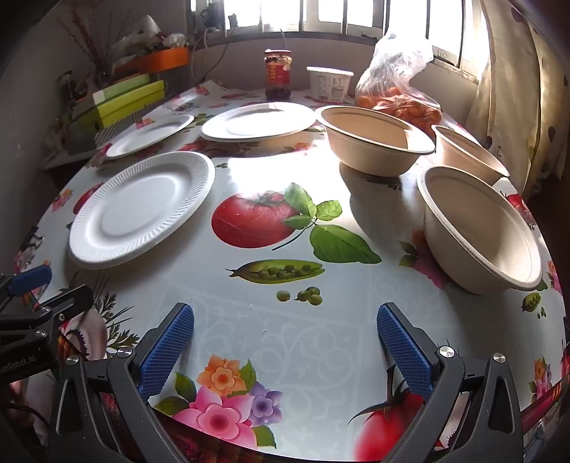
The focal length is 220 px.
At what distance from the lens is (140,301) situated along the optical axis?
11.7 centimetres

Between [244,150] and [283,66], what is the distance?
34.5cm

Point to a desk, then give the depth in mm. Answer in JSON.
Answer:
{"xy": [286, 321], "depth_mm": 113}

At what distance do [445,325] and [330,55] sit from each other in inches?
30.39

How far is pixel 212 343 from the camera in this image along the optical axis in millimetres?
103

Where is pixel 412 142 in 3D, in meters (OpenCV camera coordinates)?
(0.150, -0.116, 0.206)

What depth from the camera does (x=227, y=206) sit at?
177 mm

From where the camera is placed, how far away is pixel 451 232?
0.091 metres

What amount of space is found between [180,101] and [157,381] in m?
0.628

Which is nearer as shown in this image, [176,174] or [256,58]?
[176,174]

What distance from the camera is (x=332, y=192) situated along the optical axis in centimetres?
19.0

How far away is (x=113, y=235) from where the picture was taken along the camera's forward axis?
0.155m

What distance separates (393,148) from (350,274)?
10.8 cm

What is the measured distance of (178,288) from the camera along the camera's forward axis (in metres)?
0.125

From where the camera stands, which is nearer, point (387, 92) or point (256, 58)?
point (387, 92)

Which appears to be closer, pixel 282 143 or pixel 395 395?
pixel 395 395

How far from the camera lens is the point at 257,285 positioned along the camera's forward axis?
12.8 centimetres

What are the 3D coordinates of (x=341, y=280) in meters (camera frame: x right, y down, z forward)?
(0.035, 0.024, 0.129)
